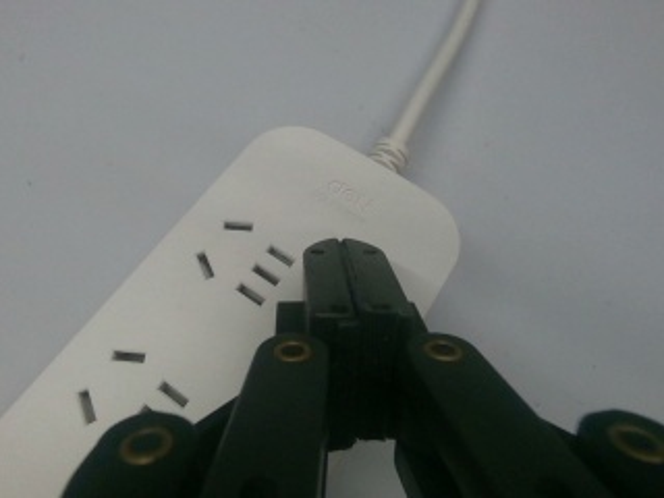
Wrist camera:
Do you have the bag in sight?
no

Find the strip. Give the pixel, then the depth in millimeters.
(194, 312), 114 mm

